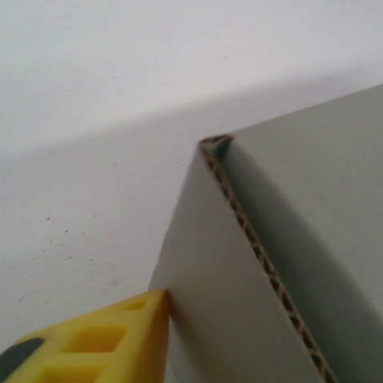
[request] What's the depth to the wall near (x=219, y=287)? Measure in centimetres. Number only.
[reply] 7.5
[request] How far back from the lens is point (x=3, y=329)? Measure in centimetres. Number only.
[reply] 11.3
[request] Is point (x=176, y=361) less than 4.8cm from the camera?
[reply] no
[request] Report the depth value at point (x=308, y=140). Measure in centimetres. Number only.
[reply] 7.1
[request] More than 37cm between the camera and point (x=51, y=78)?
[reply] no
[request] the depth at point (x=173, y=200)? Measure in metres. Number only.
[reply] 0.154
